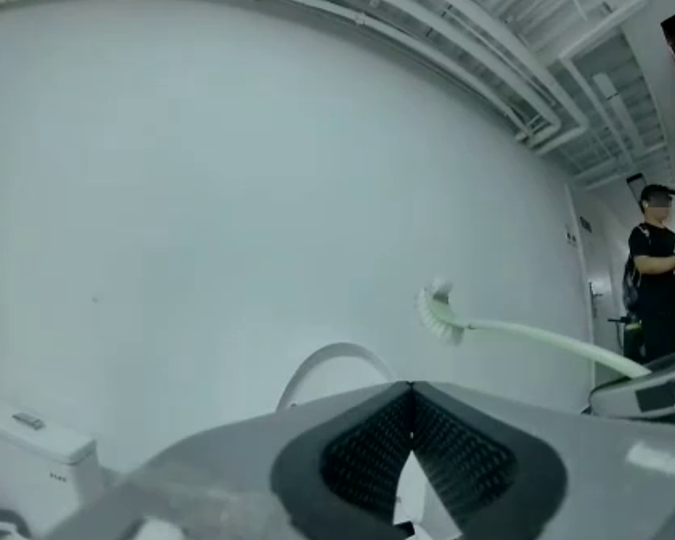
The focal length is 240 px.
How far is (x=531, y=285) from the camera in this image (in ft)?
3.447

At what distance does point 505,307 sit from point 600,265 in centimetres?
187.4

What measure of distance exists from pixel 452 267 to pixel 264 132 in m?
0.876

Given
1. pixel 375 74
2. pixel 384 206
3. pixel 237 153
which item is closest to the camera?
pixel 237 153

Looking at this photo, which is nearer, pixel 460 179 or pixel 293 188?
pixel 293 188

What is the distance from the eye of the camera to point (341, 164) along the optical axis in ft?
2.814

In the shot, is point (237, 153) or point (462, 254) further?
point (462, 254)

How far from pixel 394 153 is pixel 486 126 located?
94.8cm

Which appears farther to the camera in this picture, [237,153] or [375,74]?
[375,74]

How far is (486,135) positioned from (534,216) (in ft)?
2.091

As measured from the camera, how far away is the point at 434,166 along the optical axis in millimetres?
1007

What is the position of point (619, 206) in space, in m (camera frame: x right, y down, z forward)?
(3.574, -0.822, 1.722)

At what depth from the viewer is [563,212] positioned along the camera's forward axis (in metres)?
1.410

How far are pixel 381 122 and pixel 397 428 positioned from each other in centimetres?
114.9

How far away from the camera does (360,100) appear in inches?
38.05

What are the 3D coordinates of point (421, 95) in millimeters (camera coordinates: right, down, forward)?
(425, -994, 1118)

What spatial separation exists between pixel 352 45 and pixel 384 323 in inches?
56.55

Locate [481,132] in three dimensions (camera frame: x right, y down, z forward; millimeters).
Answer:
(881, -901, 1229)

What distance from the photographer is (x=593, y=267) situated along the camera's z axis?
56.38 inches

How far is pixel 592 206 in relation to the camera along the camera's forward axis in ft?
5.773

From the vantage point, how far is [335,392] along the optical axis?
0.628m

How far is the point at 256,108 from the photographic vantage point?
80.7 centimetres

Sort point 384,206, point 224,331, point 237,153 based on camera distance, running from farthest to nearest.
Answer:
point 384,206 > point 237,153 > point 224,331
